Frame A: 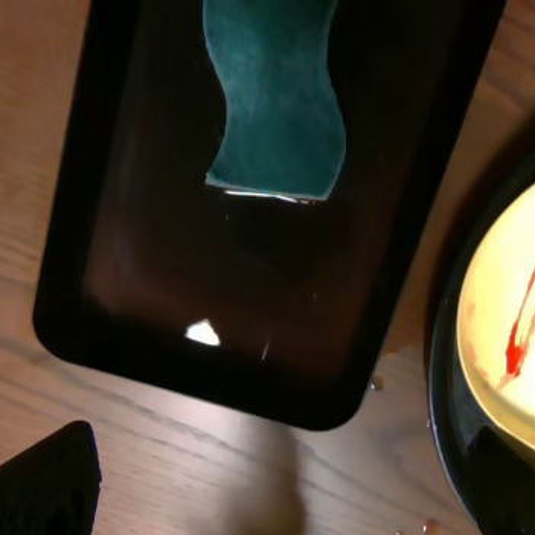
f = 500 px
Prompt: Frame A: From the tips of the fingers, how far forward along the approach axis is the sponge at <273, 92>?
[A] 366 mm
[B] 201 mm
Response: B

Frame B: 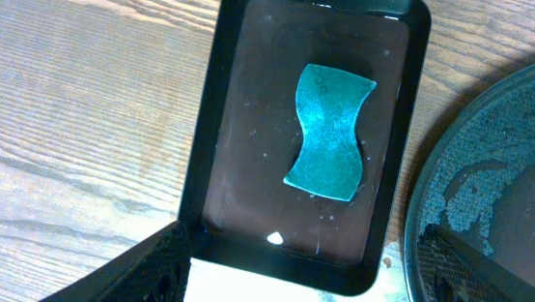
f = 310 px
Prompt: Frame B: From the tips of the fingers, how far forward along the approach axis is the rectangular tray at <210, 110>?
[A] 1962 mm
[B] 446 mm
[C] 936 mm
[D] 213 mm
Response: D

